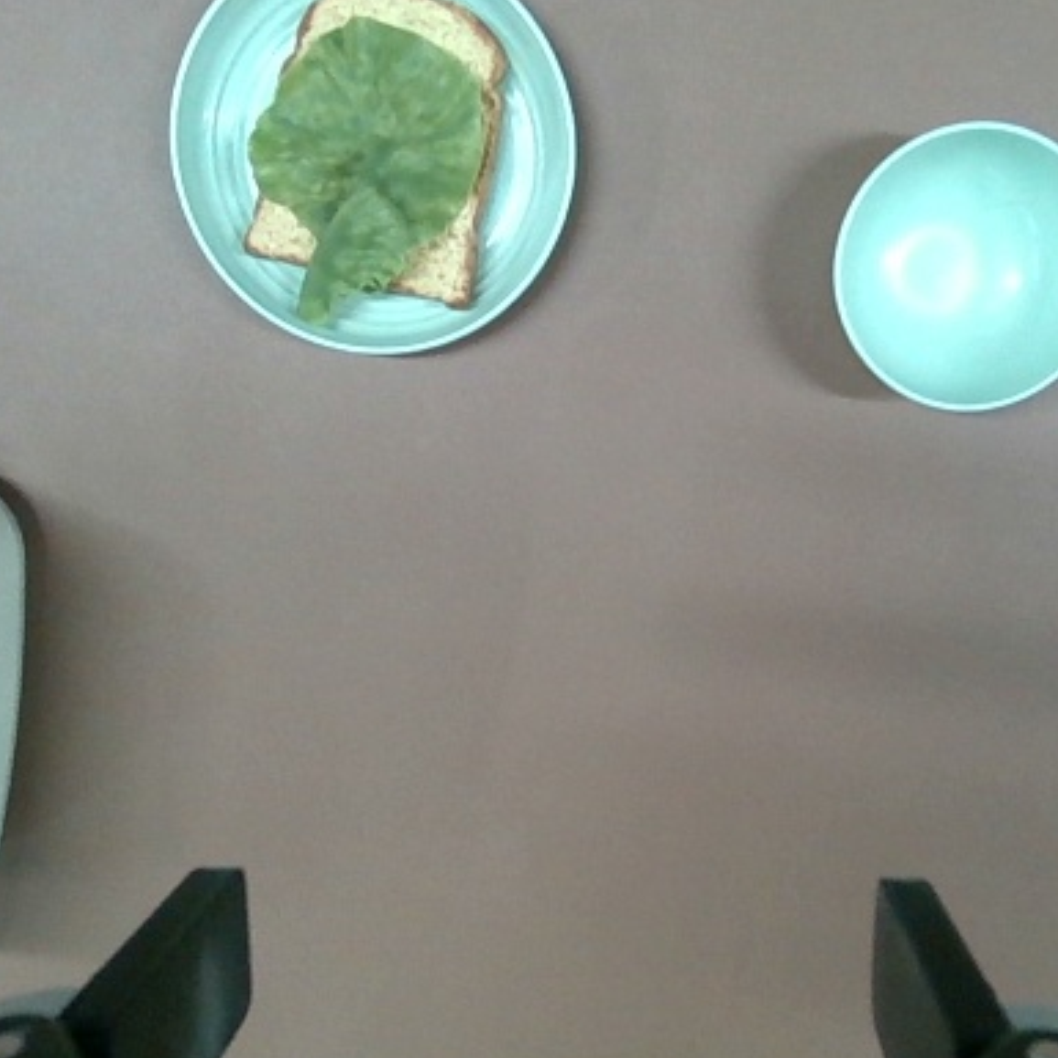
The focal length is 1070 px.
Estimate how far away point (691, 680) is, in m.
0.604
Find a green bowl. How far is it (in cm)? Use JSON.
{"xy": [979, 240], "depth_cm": 54.3}
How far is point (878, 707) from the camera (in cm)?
61.0
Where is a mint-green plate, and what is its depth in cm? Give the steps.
Position in the image: (240, 48)
Opposite edges: (171, 141), (575, 141)
Size in the image = 575 − 171 = 404 px
Real size ≈ 19.8 cm
Distance from the camera = focal length × real size ÷ size in the image = 1070 × 19.8 ÷ 404 = 52.4 cm
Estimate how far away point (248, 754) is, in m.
0.611
